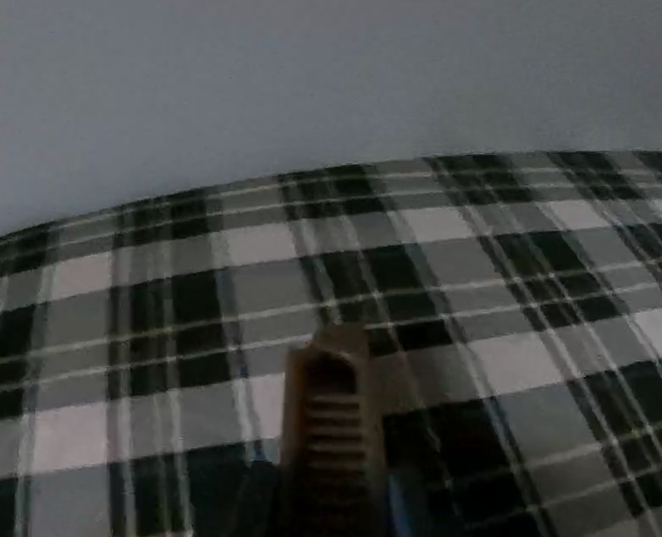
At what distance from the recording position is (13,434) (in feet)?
0.417

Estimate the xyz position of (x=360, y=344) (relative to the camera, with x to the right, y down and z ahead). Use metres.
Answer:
(0.008, 0.021, 0.139)

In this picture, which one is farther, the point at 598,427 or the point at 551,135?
the point at 551,135

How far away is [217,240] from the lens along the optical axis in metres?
0.193

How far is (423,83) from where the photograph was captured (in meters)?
0.216

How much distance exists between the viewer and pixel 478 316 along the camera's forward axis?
167mm

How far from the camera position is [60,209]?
206 millimetres

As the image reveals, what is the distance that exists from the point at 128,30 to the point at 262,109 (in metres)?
0.065

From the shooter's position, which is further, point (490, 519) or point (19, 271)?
point (19, 271)

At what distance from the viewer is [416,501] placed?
0.317ft

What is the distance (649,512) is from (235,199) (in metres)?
0.189

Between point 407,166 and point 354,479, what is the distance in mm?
158

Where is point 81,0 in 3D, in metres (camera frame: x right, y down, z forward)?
(-0.089, -0.101, 0.155)

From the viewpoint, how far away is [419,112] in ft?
0.742

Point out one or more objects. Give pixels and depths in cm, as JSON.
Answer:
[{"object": "plain pale wall", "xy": [262, 26], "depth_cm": 18.4}, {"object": "black-and-white checked cloth", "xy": [8, 415], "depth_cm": 13.2}]

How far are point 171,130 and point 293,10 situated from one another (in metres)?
0.068

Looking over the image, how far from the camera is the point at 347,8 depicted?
7.35 inches

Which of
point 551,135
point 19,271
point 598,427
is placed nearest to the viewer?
point 598,427
